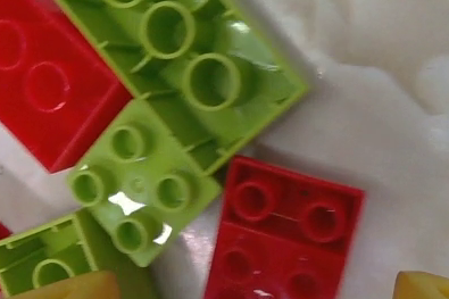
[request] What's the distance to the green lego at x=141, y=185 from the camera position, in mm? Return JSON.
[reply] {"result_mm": 111}
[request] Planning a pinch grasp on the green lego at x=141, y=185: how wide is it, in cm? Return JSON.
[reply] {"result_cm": 3.0}
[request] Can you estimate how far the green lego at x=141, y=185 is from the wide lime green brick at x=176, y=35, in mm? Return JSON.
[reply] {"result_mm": 38}
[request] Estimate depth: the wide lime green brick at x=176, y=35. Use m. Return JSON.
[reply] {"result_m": 0.110}
